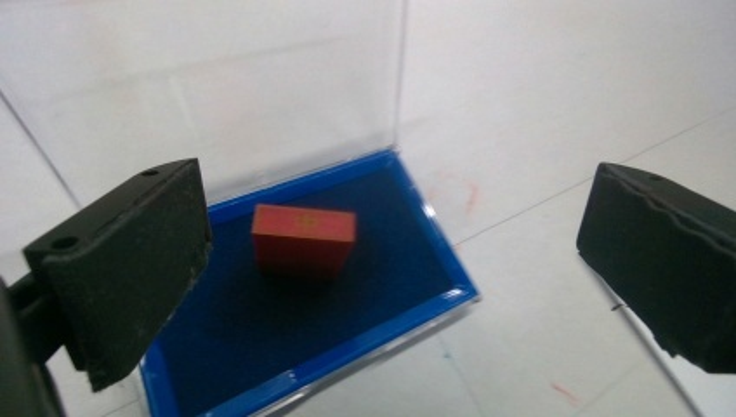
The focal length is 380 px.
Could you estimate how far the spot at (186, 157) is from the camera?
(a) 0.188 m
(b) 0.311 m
a
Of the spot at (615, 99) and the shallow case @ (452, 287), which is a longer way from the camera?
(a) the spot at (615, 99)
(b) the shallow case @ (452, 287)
a
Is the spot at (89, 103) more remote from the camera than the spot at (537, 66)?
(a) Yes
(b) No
b
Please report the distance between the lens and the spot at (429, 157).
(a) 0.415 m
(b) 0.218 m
b
